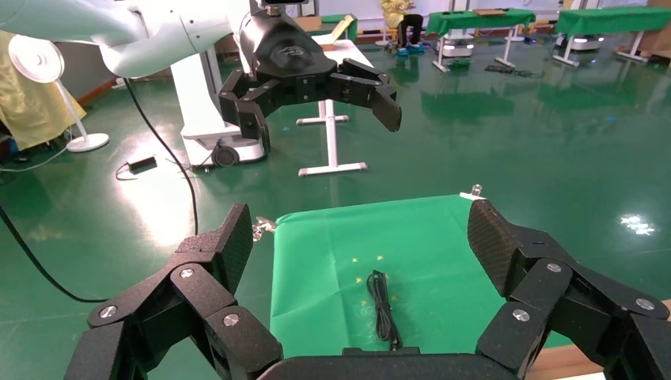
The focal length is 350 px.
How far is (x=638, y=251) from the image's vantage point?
4.407 feet

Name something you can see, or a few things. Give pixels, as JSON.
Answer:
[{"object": "data cable", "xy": [383, 309]}]

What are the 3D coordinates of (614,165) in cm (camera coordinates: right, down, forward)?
(152.7, -15.9, 188.5)

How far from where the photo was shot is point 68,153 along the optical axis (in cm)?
229.3

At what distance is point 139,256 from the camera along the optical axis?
1446 millimetres

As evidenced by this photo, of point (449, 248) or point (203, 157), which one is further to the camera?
point (203, 157)

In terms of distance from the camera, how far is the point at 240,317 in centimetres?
8.2

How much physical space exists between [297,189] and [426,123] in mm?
1170

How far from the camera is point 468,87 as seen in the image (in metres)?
3.06

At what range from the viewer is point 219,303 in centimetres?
8.7

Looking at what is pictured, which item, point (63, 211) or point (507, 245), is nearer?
point (507, 245)

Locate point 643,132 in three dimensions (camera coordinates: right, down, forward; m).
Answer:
(1.977, -0.396, 2.208)

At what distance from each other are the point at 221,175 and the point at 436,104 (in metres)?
1.75

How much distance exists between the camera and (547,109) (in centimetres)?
257.8

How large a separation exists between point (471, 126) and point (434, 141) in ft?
1.21

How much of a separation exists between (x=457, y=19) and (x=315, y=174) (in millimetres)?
2216

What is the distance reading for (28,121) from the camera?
2162 mm

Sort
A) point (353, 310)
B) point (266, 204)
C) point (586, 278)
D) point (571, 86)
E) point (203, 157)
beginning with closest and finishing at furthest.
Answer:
point (586, 278), point (353, 310), point (266, 204), point (203, 157), point (571, 86)
